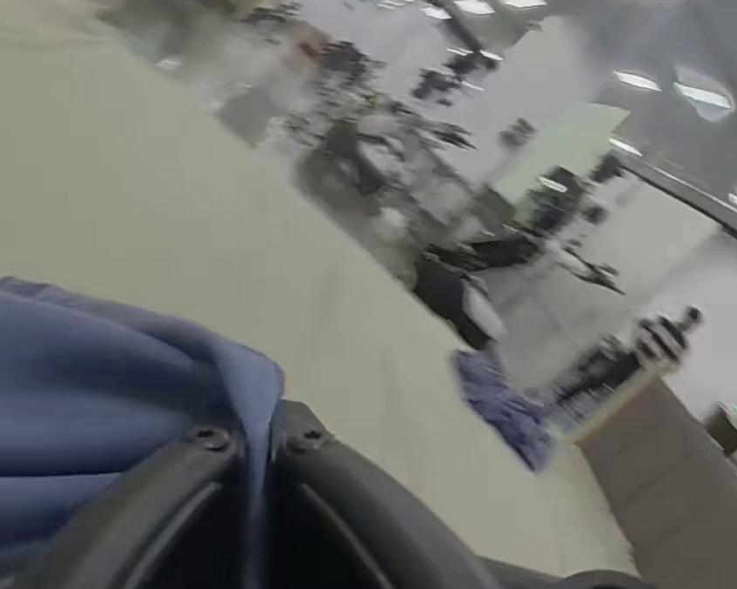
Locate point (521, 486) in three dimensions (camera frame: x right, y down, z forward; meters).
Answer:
(0.287, 0.355, 0.859)

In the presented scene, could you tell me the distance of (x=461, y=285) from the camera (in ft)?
9.333

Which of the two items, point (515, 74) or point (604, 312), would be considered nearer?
point (604, 312)

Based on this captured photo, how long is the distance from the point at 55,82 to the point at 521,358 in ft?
11.405

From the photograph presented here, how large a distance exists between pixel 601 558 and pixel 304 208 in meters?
1.003

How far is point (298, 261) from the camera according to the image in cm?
75.3

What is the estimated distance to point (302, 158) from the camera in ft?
12.247

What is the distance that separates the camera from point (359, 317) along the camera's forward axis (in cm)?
79.9

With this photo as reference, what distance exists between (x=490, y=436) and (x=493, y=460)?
8.7 centimetres

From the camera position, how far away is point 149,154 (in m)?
0.576

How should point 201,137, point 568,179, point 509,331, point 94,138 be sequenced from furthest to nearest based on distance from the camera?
1. point 509,331
2. point 568,179
3. point 201,137
4. point 94,138

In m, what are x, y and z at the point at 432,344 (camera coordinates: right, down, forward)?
(0.131, 0.105, 1.023)

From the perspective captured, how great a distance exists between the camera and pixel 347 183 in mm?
4228

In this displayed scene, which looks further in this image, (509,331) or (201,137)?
(509,331)

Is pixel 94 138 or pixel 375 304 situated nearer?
pixel 94 138

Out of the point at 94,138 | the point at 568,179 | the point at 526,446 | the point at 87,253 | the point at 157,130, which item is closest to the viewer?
the point at 87,253

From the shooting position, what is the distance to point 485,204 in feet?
13.096

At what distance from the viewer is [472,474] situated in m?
0.720

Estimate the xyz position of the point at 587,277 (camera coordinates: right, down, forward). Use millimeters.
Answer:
(1323, -58, 2846)

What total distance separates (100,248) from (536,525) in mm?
796

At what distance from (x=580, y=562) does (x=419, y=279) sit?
217.7 cm

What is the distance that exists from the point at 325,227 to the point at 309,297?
13.26 inches

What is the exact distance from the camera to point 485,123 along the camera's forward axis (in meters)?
6.172
